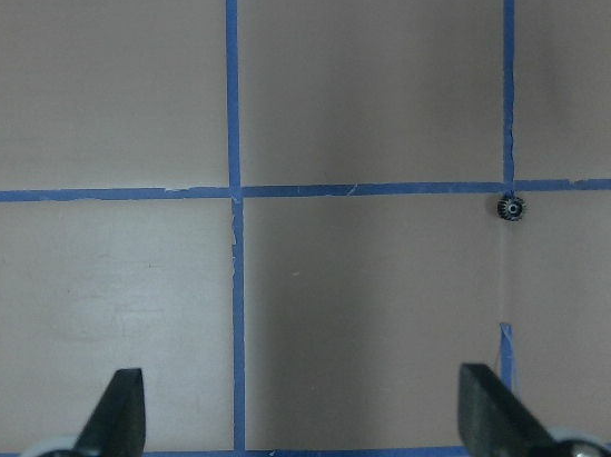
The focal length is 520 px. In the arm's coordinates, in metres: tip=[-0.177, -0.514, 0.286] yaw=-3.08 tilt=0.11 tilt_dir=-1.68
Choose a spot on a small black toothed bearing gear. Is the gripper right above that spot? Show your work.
Small black toothed bearing gear: pixel (511, 206)
Where the gripper would land: (268, 255)
Error right in the image ≈ 0.215 m
Error up in the image ≈ 0.040 m
Image right, in the arm's axes = (cos(yaw), sin(yaw)) = (cos(-3.08), sin(-3.08)) = (-0.998, -0.062)
Image up, in the arm's axes = (-sin(yaw), cos(yaw)) = (0.062, -0.998)
Move = error right * image right + error up * image up = 0.215 * (-0.998, -0.062) + 0.040 * (0.062, -0.998) = (-0.212, -0.053) m
Goal = tip + move = (-0.177, -0.514) + (-0.212, -0.053) = (-0.389, -0.567) m
Length of the move = sqrt((-0.212)^2 + (-0.053)^2) = 0.219 m
Lined up (within 0.02 m)? 0.219 >= 0.02, so no
